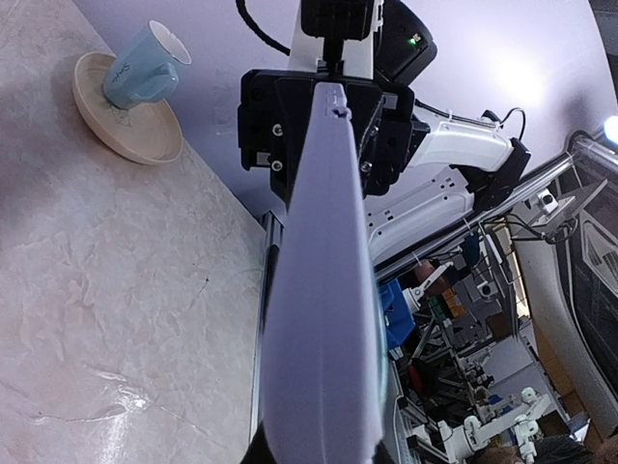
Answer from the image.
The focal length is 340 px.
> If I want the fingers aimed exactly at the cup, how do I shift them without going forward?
Left: 20.7 cm / up: 10.3 cm.
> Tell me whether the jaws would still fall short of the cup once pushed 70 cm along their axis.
No.
